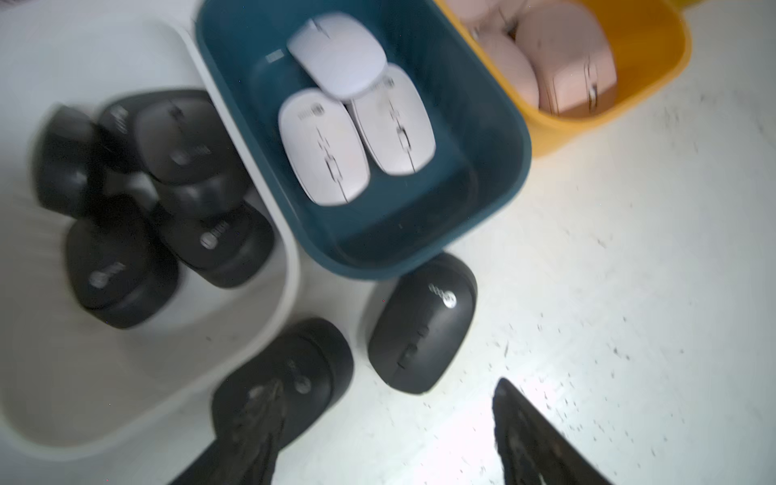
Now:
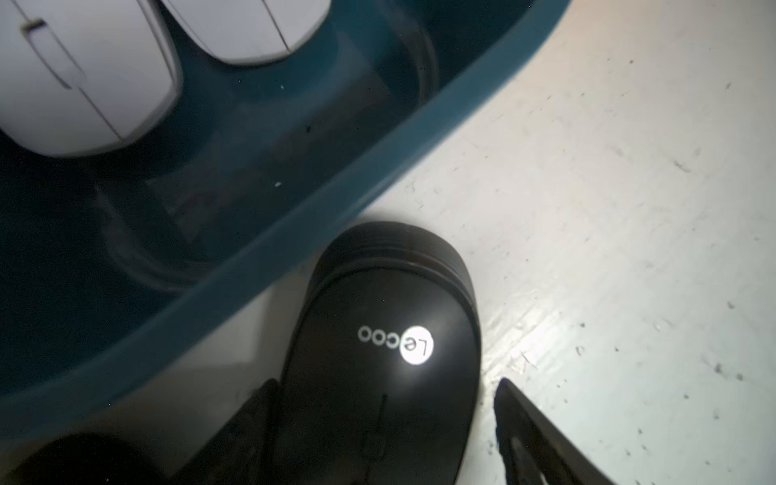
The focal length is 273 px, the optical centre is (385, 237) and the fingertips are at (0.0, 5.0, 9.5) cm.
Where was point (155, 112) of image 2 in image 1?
[360, 192]
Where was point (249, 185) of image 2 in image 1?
[386, 225]
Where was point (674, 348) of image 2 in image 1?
[591, 335]
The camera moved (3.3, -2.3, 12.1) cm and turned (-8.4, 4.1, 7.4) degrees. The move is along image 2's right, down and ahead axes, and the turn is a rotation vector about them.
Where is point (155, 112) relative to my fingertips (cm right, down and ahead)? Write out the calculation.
In image 1: (360, 192)
Lens distortion: small
Without the rotation = (360, 192) rotated by (8.4, -4.1, -7.4) degrees = (330, 154)
Disparity in x = 330 - 155 = 175 px
Pixels from centre = 330 - 385 = -55 px
Depth = (focal length * move right - pixels from centre * move ahead) / disparity = (273 * 3.3 - (-55) * 12.1) / 175 = (900.9 - (-665.5)) / 175 = 1566.4 / 175 = 9.0 cm
Right of the camera ≈ -7.6 cm
Down from the camera ≈ -3.8 cm
From the fingertips = (right, down, depth) - fingertips = (-7.6, -3.8, 9.0) - (0.0, 5.0, 9.5) = (-7.6, -8.8, -0.5) cm
Would closing now pinch that exact spot? no
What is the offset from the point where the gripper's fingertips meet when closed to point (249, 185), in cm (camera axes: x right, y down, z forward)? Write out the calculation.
In image 1: (386, 225)
Lens distortion: small
Without the rotation = (386, 225) rotated by (8.4, -4.1, -7.4) degrees = (362, 186)
Disparity in x = 362 - 249 = 113 px
Pixels from centre = 362 - 385 = -23 px
Depth = (focal length * move right - pixels from centre * move ahead) / disparity = (273 * 3.3 - (-23) * 12.1) / 113 = (900.9 - (-278.3)) / 113 = 1179.2 / 113 = 10.4 cm
Right of the camera ≈ -5.2 cm
Down from the camera ≈ -1.8 cm
From the fingertips = (right, down, depth) - fingertips = (-5.2, -1.8, 10.4) - (0.0, 5.0, 9.5) = (-5.2, -6.8, 0.9) cm
Would closing now pinch that exact spot? no
